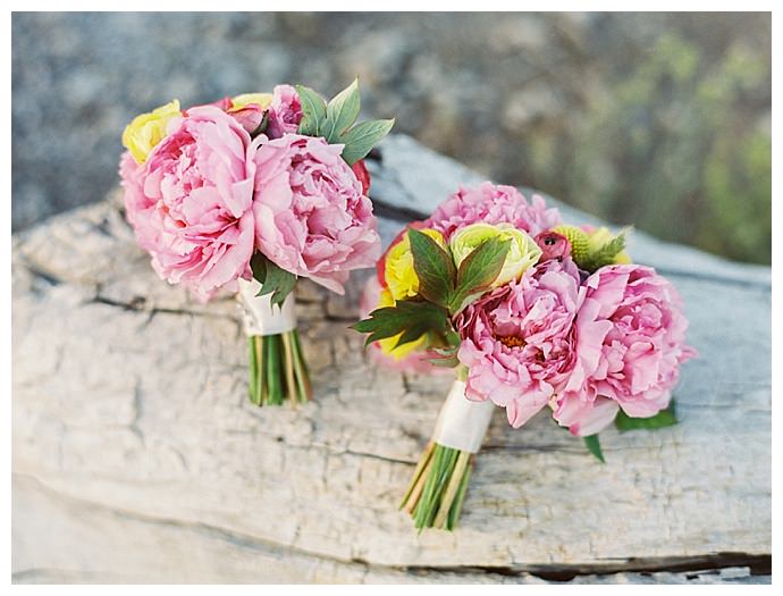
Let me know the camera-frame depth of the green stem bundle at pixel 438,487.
94 cm

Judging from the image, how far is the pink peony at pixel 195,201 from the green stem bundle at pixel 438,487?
28 cm

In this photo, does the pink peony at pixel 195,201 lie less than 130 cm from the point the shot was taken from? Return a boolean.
true

